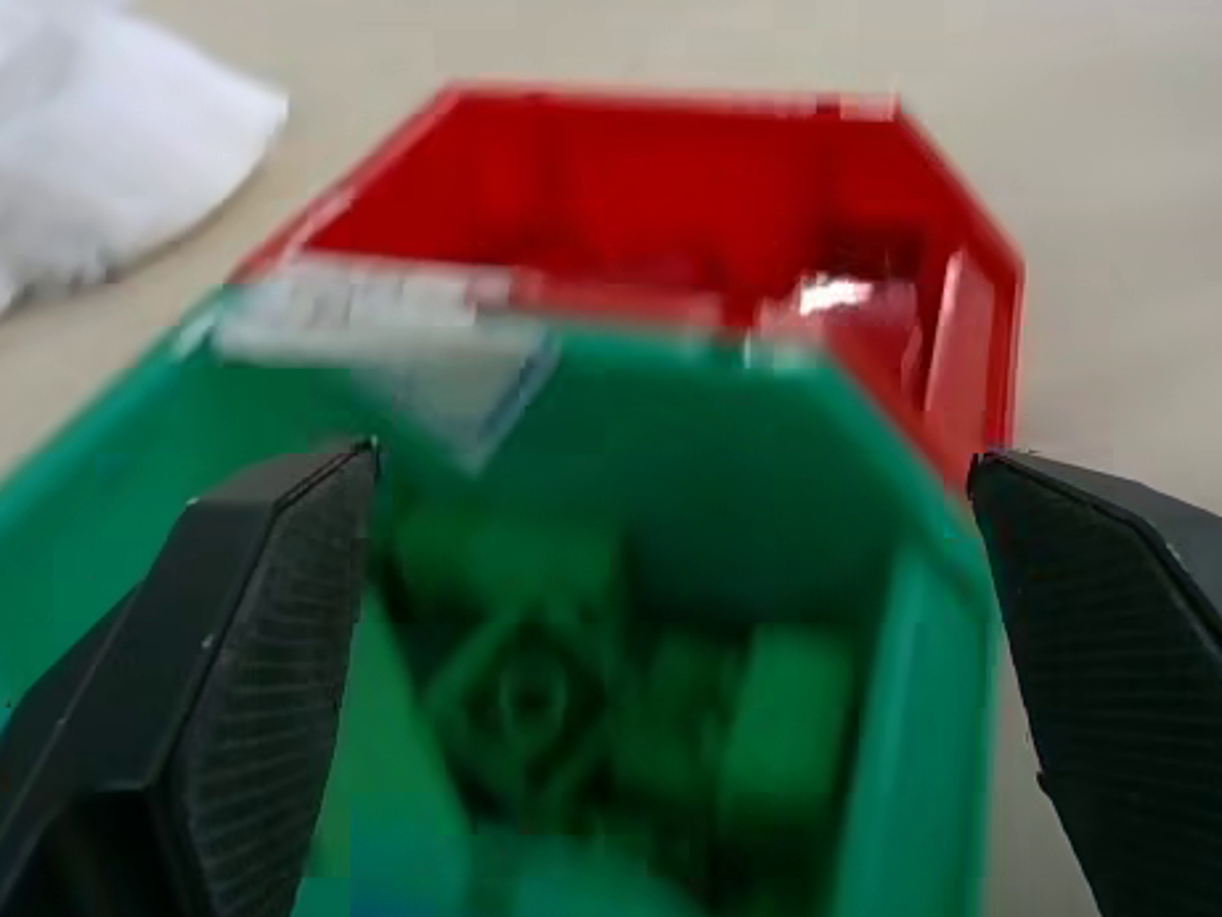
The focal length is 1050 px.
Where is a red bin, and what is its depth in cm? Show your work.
Pixel: (812, 218)
Edge pixels: (390, 138), (1016, 320)
Apparent size = √((1016 - 390)² + (320 - 138)²) = 652 px
Physical size ≈ 19.0 cm
Distance = focal length · physical size / apparent size = 1050 · 19.0 / 652 = 30.6 cm
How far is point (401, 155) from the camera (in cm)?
31.1
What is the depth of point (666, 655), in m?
0.218
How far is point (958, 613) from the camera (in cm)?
18.7
